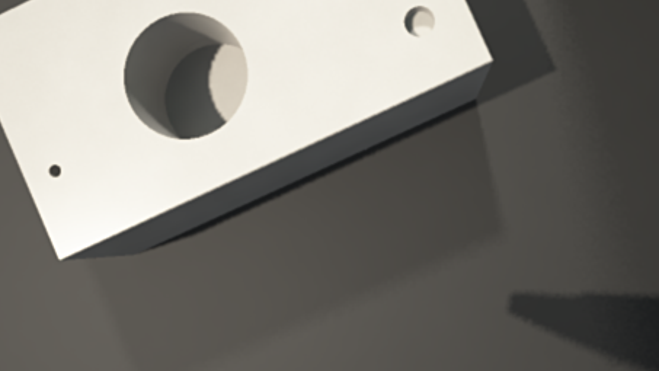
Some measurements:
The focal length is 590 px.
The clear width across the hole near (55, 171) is 5 mm.
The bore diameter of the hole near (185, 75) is 48 mm.
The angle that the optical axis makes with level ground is 80°.
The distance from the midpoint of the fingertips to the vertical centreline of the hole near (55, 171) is 146 mm.
